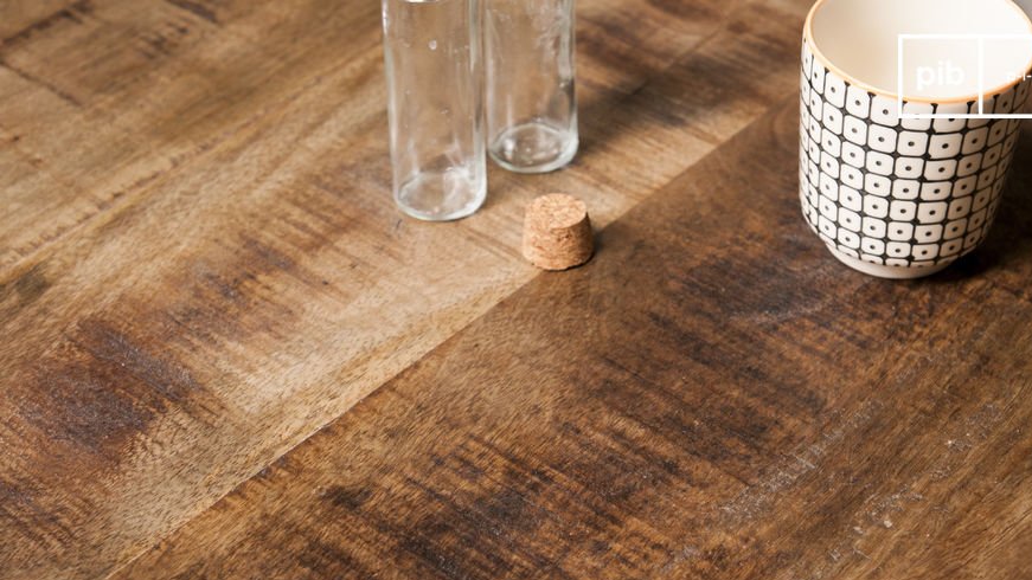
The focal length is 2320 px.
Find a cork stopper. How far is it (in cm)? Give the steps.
Position in the image: (557, 232)
Edges: (557, 269), (558, 194)
Size in pixels = sqrt((558 - 557)^2 + (269 - 194)^2) = 75 px
Physical size: about 2.6 cm
Distance from the camera = focal length * physical size / size in pixels = 2320 * 2.6 / 75 = 80.4 cm
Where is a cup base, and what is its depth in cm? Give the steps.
Position in the image: (889, 269)
Edges: (829, 252), (950, 264)
Size in pixels = sqrt((950 - 829)^2 + (264 - 252)^2) = 122 px
Physical size: about 4.3 cm
Distance from the camera = focal length * physical size / size in pixels = 2320 * 4.3 / 122 = 81.8 cm
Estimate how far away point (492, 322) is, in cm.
79.8
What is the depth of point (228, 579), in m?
0.716
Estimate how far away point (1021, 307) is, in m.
0.806
